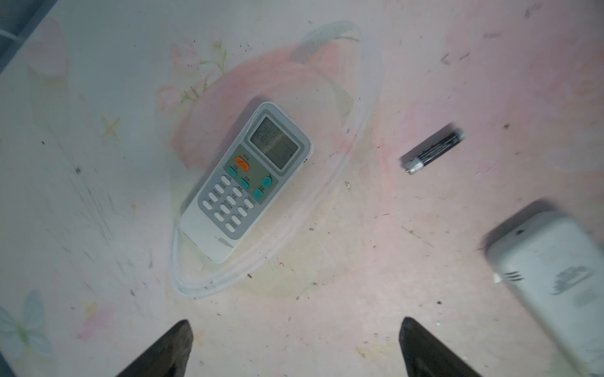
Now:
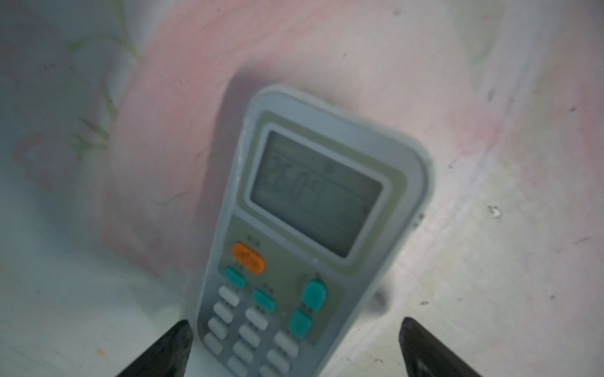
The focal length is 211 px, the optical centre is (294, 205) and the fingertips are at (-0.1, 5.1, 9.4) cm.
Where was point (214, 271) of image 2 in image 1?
[221, 168]
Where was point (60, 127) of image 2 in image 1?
[181, 87]
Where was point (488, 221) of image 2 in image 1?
[344, 189]
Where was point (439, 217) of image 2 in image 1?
[323, 180]
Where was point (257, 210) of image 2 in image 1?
[251, 144]
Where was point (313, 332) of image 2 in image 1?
[262, 198]
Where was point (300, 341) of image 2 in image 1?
[255, 202]
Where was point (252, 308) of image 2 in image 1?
[236, 187]
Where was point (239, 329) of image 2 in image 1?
[226, 197]
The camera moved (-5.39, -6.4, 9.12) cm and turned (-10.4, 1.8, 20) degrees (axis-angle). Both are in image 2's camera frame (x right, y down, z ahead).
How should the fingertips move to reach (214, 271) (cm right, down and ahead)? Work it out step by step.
In image 1: (221, 168)
Lens distortion: small, but non-square pixels can throw off triangulation
Depth ≈ 8.9 cm
Right of the camera ≈ -3.3 cm
Down from the camera ≈ 2.6 cm
Offset = (right, down, depth) - fingertips = (-3.3, 2.6, 8.9) - (-0.1, 5.1, 9.4) = (-3.2, -2.5, -0.5) cm
Between the fingers? no
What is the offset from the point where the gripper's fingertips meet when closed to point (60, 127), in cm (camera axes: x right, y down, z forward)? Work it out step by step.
In image 1: (181, 87)
Lens distortion: small, but non-square pixels can throw off triangulation
Depth ≈ 8.3 cm
Right of the camera ≈ -9.1 cm
Down from the camera ≈ -2.9 cm
Offset = (right, down, depth) - fingertips = (-9.1, -2.9, 8.3) - (-0.1, 5.1, 9.4) = (-9.0, -8.0, -1.1) cm
Between the fingers? no
